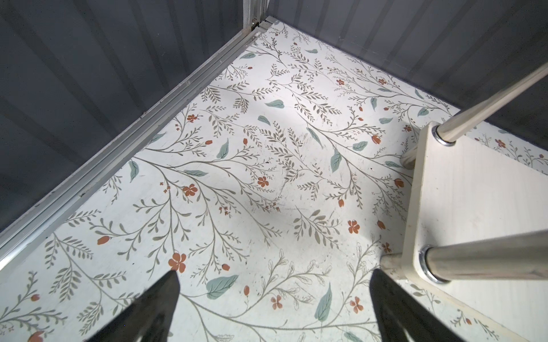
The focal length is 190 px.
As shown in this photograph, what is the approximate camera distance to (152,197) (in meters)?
0.225

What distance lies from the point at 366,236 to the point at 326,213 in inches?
2.19

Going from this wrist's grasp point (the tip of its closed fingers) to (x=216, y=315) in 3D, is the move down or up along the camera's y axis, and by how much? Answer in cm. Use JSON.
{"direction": "down", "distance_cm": 8.0}

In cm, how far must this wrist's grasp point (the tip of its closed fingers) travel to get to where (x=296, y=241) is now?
13.9

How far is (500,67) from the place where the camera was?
34.7cm

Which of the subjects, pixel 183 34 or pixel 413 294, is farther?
pixel 183 34

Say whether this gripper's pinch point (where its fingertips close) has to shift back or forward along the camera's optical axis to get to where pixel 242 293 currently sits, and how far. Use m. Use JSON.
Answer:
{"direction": "forward", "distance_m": 0.104}

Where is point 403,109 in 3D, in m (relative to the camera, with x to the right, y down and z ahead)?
(0.239, -0.107, 0.358)

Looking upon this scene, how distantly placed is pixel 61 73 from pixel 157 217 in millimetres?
182

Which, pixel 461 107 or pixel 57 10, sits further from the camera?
pixel 461 107

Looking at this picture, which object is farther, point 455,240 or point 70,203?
point 70,203

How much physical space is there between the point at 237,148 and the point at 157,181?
106mm

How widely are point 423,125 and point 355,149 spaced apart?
0.157 m

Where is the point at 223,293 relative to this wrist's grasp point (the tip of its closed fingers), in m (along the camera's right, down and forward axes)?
(-0.051, 0.066, 0.101)

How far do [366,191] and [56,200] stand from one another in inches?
16.02

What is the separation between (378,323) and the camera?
8.7 cm

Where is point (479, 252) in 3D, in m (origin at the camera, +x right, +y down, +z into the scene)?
(0.144, 0.054, 0.135)

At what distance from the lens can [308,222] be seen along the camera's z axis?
0.240m

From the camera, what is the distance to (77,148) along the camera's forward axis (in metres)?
0.263

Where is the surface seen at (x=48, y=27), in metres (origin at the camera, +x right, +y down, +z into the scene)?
(-0.221, -0.131, 0.189)

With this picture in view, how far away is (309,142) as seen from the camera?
0.964 ft

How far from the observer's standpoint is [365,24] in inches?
15.71

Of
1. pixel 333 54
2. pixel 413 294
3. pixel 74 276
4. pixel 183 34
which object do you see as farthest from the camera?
pixel 333 54

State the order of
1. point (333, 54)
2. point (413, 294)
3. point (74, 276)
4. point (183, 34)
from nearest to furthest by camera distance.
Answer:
point (74, 276) → point (413, 294) → point (183, 34) → point (333, 54)

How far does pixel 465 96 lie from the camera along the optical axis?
402mm

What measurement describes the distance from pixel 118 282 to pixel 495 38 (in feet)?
2.051

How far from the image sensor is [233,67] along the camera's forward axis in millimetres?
339
